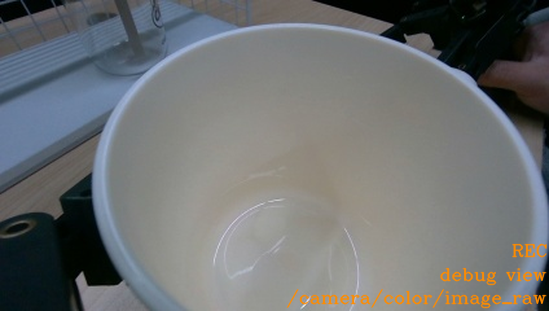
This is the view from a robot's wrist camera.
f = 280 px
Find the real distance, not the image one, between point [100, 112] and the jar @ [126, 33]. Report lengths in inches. about 2.7 inches
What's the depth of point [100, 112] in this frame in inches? about 9.3 inches
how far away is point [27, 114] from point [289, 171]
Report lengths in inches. about 9.0 inches
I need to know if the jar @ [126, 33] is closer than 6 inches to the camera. no
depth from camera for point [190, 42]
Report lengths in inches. about 12.6 inches
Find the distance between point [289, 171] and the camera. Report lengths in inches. about 5.8 inches
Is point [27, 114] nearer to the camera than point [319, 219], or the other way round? point [319, 219]
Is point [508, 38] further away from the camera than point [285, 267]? yes
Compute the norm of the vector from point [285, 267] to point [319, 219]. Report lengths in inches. about 1.2 inches
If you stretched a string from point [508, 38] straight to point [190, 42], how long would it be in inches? about 12.0 inches
